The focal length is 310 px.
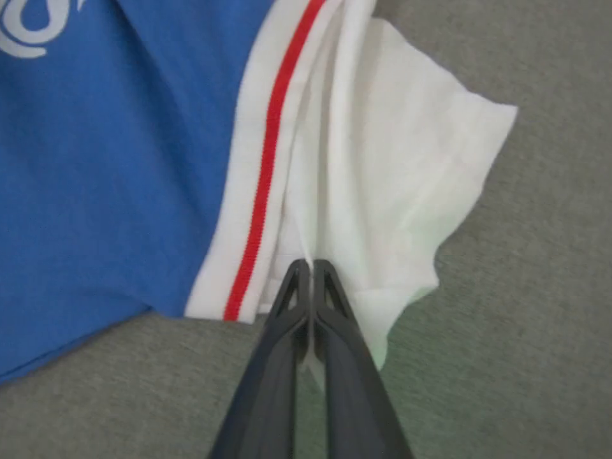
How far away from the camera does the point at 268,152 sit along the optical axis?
0.331 ft

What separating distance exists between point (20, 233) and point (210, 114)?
7.0 cm

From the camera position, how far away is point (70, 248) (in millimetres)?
97

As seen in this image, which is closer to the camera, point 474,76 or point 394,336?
point 394,336

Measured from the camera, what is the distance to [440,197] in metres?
0.11

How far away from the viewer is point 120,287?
9.7cm

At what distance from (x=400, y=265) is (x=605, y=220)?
0.352ft

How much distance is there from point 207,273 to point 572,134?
167mm

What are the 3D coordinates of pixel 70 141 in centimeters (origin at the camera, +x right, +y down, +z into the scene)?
(-7.5, -2.8, 10.0)

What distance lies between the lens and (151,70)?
10.3cm

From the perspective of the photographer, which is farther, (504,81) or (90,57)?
(504,81)

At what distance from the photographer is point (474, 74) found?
0.435 ft

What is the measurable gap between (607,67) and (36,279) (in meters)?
0.26

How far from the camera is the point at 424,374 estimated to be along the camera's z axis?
11.2cm

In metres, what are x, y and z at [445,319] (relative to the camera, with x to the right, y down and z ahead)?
(0.051, 0.033, 0.115)

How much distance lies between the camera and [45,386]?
0.10 meters

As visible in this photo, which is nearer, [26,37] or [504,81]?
[26,37]

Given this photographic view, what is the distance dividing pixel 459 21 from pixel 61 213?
0.571 feet

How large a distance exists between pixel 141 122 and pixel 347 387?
0.10m

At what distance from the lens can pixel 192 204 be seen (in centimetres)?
10.0

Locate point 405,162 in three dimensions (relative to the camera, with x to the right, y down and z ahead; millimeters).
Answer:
(35, -23, 109)
